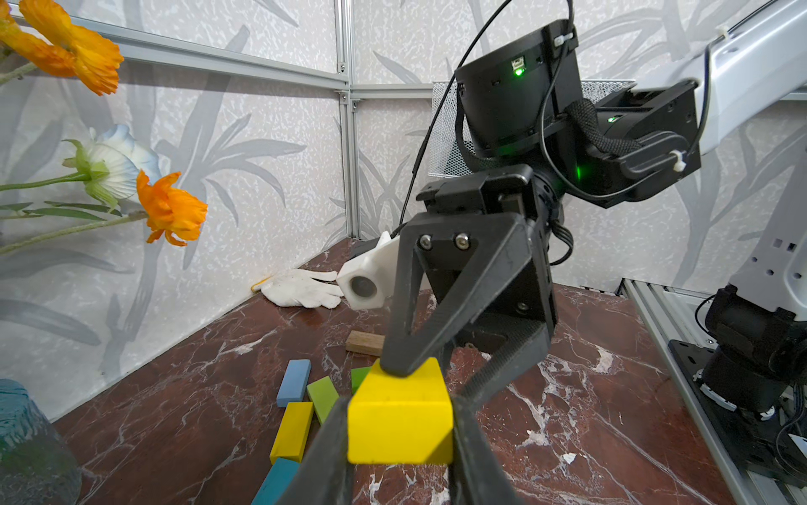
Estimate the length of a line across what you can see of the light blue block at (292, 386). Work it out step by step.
True size ≈ 5.6 cm
Edge pixels: (289, 402), (299, 360)
Size in the image = √((299 − 289)² + (402 − 360)²) = 43 px
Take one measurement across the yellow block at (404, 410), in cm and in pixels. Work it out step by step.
True size ≈ 3.0 cm
Edge pixels: (348, 410), (452, 410)
Size in the image = 452 − 348 = 104 px
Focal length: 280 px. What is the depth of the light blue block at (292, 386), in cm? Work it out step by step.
Distance = focal length × true size ÷ size in the image = 280 × 5.6 ÷ 43 = 36.5 cm
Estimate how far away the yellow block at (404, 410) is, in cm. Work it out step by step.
Distance = focal length × true size ÷ size in the image = 280 × 3.0 ÷ 104 = 8.1 cm
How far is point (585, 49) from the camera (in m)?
0.560
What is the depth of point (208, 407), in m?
0.354
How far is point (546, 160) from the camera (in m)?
0.189
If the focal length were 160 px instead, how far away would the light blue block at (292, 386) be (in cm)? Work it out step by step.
Distance = focal length × true size ÷ size in the image = 160 × 5.6 ÷ 43 = 20.8 cm
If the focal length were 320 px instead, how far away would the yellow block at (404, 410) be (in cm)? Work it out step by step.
Distance = focal length × true size ÷ size in the image = 320 × 3.0 ÷ 104 = 9.2 cm
